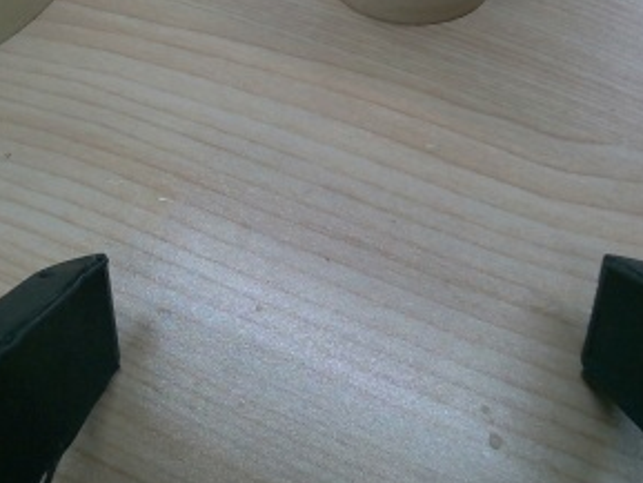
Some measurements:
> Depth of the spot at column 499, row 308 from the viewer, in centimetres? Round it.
About 10 cm.
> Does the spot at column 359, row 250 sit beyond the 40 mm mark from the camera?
Yes.
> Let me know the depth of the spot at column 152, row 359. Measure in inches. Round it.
About 4 in.
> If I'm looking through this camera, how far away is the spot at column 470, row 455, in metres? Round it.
About 0.09 m.
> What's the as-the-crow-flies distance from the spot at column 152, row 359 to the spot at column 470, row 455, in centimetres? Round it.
About 6 cm.
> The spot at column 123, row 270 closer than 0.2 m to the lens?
Yes.
